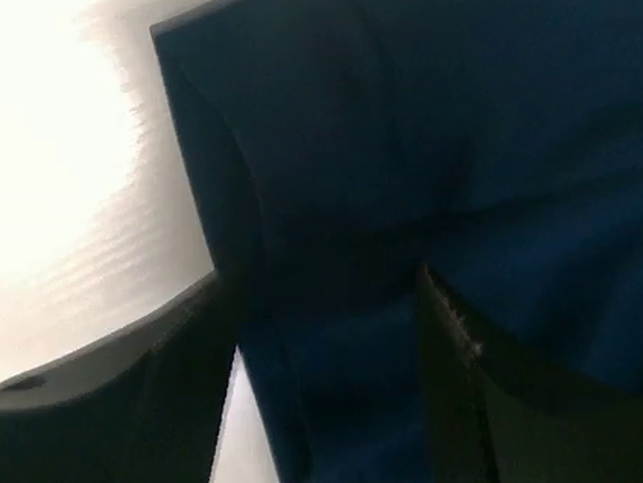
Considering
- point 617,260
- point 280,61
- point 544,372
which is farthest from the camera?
point 617,260

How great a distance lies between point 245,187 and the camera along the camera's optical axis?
0.463 ft

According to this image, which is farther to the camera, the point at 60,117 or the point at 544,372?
the point at 60,117

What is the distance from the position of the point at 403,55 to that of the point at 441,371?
0.239 ft

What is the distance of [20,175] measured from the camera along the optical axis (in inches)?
5.45

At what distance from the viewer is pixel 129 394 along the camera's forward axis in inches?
3.06

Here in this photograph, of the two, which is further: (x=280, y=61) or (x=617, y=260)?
(x=617, y=260)

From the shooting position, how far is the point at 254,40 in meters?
0.13

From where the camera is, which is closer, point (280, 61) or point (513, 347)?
point (513, 347)

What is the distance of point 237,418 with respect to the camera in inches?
6.78

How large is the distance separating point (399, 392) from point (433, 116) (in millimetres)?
78

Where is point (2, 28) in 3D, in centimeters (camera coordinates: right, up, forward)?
(-6.7, 4.5, 12.6)

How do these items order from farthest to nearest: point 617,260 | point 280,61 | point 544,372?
point 617,260 → point 280,61 → point 544,372

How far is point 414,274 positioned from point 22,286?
97mm

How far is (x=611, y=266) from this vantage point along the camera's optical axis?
16.1cm

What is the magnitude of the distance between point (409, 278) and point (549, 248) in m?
0.04

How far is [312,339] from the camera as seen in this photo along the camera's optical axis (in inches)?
6.20

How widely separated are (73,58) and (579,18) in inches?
4.59

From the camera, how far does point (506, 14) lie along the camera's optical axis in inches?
5.29

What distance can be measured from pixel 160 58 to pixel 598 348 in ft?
0.46

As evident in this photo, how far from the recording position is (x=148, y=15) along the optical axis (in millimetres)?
128

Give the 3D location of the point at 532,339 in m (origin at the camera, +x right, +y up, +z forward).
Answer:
(0.060, -0.028, 0.169)

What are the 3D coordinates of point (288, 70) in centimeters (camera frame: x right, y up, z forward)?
(-0.7, 3.8, 13.1)
